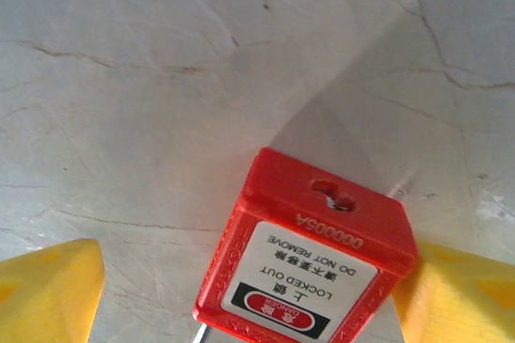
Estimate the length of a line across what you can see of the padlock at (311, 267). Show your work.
Real size ≈ 3.7 cm
Endpoints: (224, 231), (386, 298)
Apparent size = √((386 − 224)² + (298 − 231)²) = 175 px
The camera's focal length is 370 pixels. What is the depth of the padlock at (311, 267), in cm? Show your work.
Distance from the camera = focal length × real size ÷ apparent size = 370 × 3.7 ÷ 175 = 7.8 cm
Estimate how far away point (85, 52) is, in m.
0.094
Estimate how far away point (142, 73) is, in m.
0.093
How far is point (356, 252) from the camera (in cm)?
7.3
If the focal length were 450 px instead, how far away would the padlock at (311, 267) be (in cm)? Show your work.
Distance from the camera = focal length × real size ÷ apparent size = 450 × 3.7 ÷ 175 = 9.5 cm
